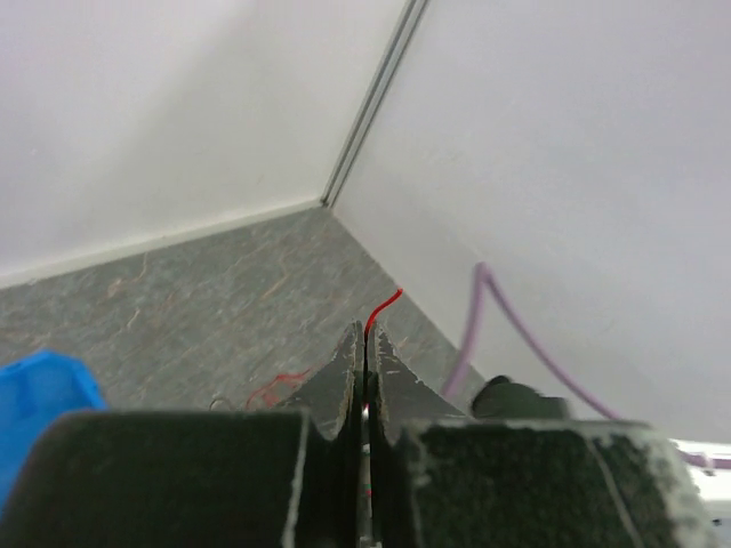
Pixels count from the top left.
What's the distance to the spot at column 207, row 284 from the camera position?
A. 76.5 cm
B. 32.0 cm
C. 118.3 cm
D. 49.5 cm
A
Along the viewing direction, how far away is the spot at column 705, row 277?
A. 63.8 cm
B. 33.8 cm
A
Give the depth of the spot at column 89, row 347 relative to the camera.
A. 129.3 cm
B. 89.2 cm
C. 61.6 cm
C
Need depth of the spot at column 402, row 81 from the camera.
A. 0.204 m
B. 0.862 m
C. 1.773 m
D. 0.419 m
B
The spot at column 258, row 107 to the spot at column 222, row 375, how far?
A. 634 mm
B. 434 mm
B
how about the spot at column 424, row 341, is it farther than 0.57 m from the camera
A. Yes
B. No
A
